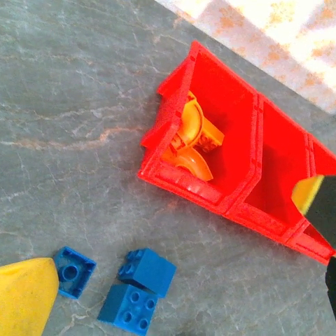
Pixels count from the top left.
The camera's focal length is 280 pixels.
L/R offset from the jaws to the bins at (260,140) ... Right 0.090 m
the bins at (260,140) offset from the jaw tips along pointing direction ... 0.266 m
